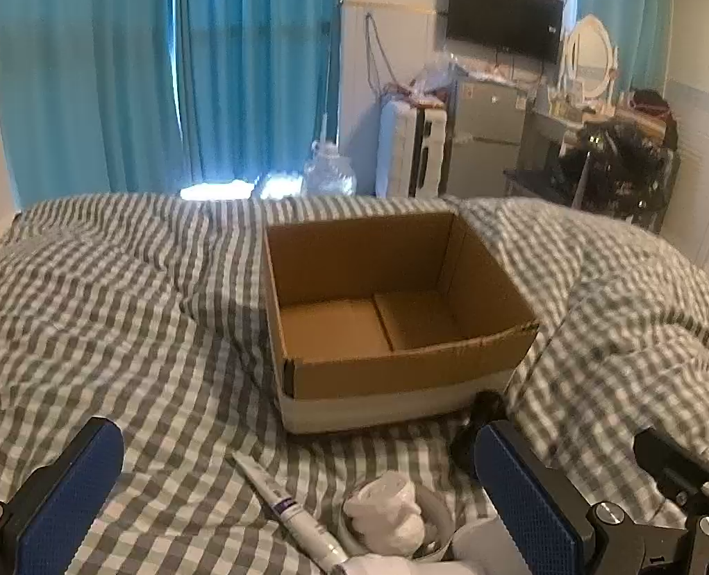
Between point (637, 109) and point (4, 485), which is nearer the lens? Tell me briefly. Point (4, 485), it seems.
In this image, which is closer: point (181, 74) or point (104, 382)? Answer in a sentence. It looks like point (104, 382) is nearer.
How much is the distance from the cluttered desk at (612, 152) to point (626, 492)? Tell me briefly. 1.52 metres or so.
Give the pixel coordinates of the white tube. (286, 509)
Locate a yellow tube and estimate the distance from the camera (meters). The camera can't see the yellow tube from here.
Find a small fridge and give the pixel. (483, 137)
